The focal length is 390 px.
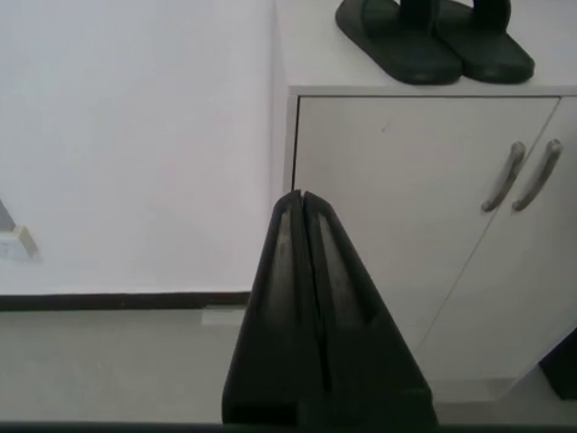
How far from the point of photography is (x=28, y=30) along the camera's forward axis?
0.57 metres

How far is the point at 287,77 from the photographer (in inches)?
14.11

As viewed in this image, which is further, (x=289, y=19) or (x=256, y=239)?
(x=256, y=239)

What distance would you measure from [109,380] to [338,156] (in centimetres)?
82.8

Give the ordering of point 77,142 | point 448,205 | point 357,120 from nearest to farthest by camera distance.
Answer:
point 357,120 → point 448,205 → point 77,142

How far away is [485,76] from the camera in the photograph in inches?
14.60

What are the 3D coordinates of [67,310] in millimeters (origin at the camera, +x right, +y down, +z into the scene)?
(-592, 253, 1019)

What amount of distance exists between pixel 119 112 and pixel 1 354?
28.27 inches

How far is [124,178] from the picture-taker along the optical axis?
758 mm

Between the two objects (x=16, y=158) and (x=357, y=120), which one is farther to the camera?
(x=16, y=158)

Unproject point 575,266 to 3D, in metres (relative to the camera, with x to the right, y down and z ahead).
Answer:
(0.414, 0.072, 0.584)

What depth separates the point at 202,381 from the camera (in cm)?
93.0

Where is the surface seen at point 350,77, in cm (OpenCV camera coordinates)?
(5.6, -12.7, 36.5)

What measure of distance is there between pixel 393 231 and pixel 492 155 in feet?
0.45

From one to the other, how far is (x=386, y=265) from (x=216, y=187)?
1.281ft

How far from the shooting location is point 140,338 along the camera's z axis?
988 millimetres

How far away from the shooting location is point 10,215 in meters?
0.80

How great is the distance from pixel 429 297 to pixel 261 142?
39.0 cm

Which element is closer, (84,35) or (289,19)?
(289,19)

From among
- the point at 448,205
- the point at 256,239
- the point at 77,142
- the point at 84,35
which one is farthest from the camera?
the point at 256,239

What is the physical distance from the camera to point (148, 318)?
102.8 cm

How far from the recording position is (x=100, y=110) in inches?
25.91

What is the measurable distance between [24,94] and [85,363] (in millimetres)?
643
